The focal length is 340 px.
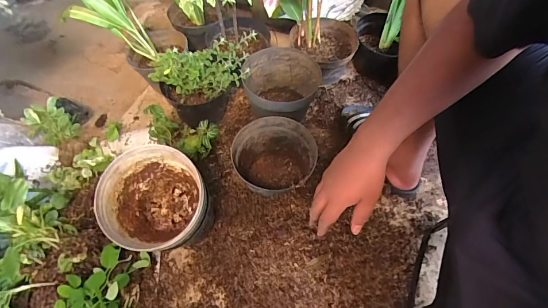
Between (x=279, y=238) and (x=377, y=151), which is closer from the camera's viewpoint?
(x=377, y=151)

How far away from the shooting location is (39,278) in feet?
2.181

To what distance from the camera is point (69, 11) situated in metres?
0.778

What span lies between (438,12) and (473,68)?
155 millimetres

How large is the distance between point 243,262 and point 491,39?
1.754ft

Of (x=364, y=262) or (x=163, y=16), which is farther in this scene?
(x=163, y=16)

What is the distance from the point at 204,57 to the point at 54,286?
1.845ft

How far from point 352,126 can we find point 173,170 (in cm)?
45.5

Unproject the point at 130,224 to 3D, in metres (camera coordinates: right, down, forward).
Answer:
(-0.267, 0.131, 0.638)

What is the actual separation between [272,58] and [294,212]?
0.423 m

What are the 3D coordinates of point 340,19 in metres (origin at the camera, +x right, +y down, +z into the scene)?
(0.206, -0.418, 1.065)

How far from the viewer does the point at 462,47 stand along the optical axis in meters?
0.428

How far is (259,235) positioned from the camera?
0.652 m

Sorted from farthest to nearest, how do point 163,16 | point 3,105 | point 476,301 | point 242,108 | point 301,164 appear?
point 163,16, point 3,105, point 242,108, point 301,164, point 476,301

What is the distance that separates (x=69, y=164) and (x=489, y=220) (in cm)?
89.9

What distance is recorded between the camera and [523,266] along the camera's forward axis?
356mm

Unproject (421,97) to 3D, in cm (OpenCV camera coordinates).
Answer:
(19.2, -7.3, 44.6)

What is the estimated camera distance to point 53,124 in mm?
901

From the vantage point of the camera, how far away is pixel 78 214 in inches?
29.56

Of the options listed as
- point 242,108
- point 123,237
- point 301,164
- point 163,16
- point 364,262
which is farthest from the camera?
point 163,16

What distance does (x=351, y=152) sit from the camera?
0.480m

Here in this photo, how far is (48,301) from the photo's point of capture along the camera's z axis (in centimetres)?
61.2

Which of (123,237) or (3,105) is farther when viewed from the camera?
(3,105)
